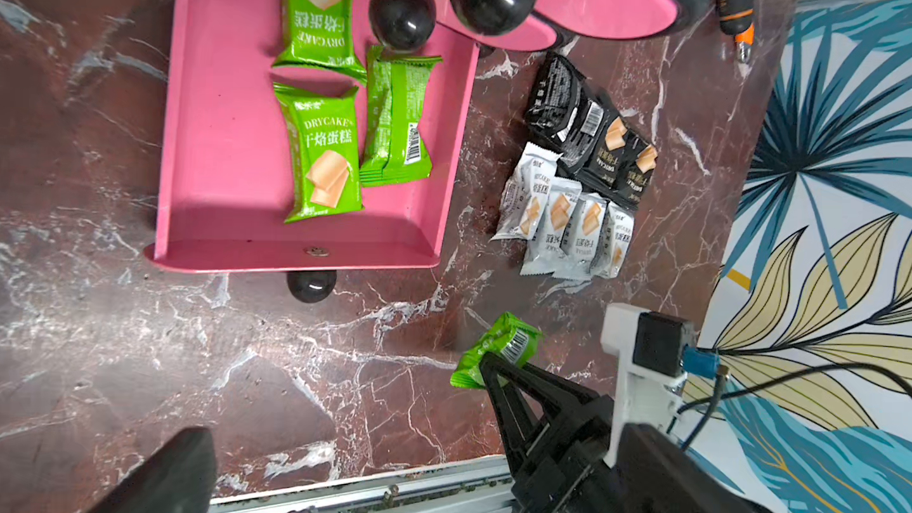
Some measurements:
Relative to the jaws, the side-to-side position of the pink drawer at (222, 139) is 10.7 centimeters left.
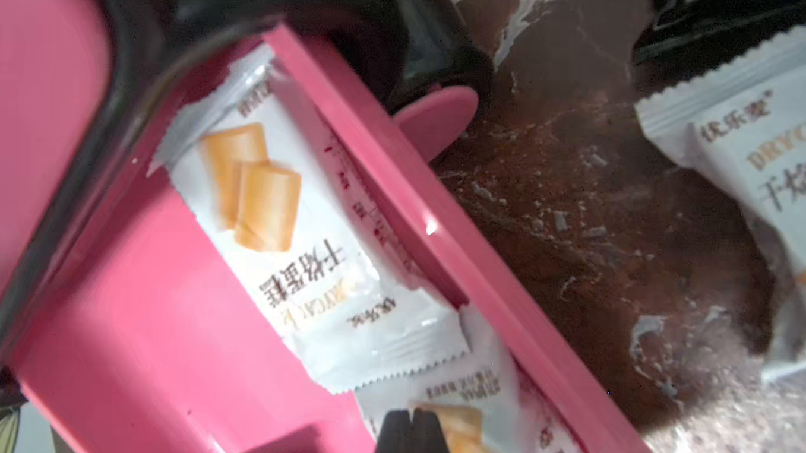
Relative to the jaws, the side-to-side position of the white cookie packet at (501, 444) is 2.2 centimeters right.
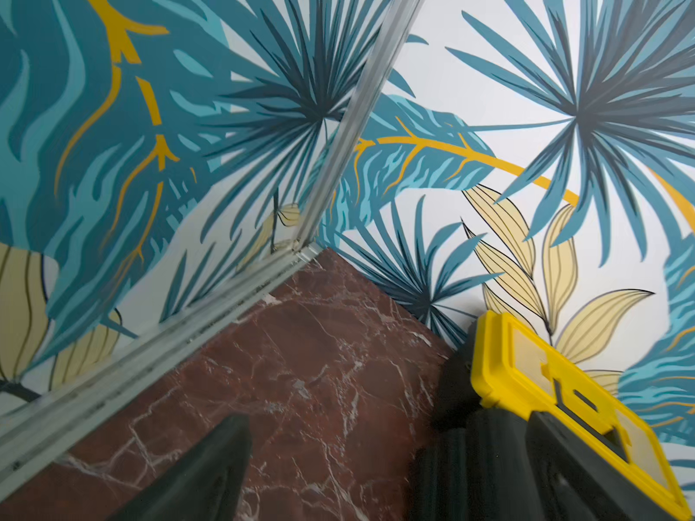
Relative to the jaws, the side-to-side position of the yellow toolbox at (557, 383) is 25.9 centimeters right.
